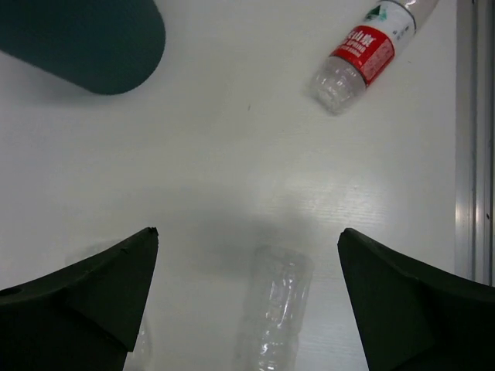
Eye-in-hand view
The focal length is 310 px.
Operator: Picture this frame reflected across its vertical center line. On which side of the metal rail located at (472, 154), left or right, does the red-labelled bottle located at (363, 54) land?
Robot: right
Operator: If the metal rail located at (472, 154) slides right in the image, does the sideways gap between it and the red-labelled bottle located at (363, 54) get smaller?
Robot: no
